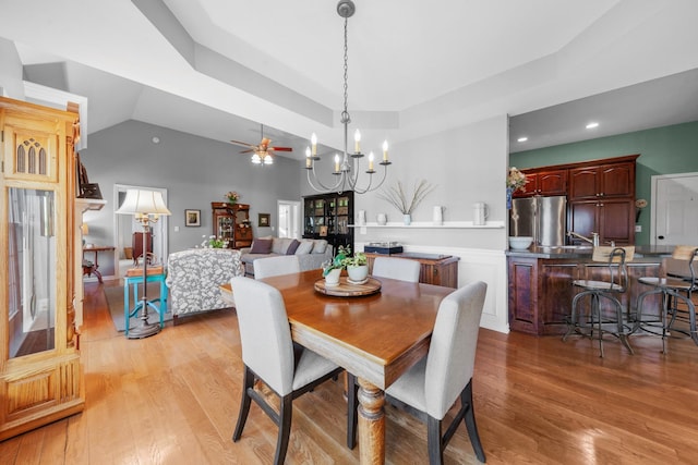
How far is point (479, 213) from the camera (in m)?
3.039
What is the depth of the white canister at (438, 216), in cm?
337.7
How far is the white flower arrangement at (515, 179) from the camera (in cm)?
304.9
